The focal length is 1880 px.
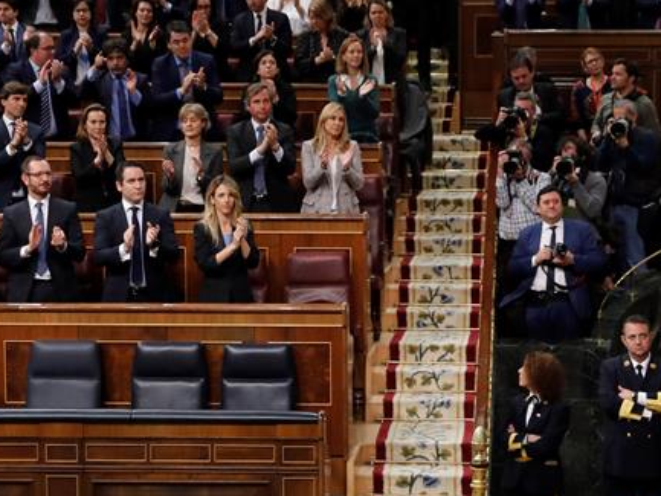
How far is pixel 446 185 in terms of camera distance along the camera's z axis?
38.3ft

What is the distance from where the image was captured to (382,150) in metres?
10.6

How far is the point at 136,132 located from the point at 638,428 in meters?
4.03

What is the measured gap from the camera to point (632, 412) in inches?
326

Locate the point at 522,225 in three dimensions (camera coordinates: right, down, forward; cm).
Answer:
(107, -13, 1047)

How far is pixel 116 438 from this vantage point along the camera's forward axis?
7612 mm

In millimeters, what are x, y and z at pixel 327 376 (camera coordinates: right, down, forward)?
(-14, 574, 8429)

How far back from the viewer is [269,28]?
11.7 meters

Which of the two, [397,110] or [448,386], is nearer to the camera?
[448,386]

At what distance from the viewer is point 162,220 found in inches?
357

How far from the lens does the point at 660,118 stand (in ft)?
40.7

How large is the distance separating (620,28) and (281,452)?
6.40 meters

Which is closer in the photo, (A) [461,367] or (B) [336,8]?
(A) [461,367]

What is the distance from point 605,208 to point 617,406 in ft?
7.94

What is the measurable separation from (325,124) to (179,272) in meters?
1.10

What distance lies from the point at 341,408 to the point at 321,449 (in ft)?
3.05

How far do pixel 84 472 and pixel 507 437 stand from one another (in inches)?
73.4

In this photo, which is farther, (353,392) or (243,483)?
(353,392)

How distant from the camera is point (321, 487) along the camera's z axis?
7.56 metres

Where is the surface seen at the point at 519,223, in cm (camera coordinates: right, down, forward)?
(105, -14, 1048)

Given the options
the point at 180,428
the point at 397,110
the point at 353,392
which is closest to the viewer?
the point at 180,428

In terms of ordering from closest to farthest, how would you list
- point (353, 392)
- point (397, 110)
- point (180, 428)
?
point (180, 428) < point (353, 392) < point (397, 110)

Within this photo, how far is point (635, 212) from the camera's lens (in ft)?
34.7
